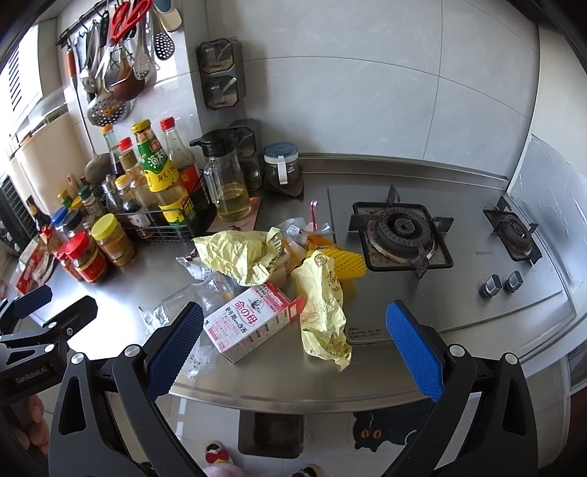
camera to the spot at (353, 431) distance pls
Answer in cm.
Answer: 72.9
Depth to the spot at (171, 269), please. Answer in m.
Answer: 0.410
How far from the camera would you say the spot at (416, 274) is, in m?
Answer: 0.364
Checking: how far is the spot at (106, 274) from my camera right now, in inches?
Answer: 15.7
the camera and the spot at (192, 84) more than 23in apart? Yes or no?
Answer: No
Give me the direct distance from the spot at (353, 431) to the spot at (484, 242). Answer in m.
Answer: 0.942
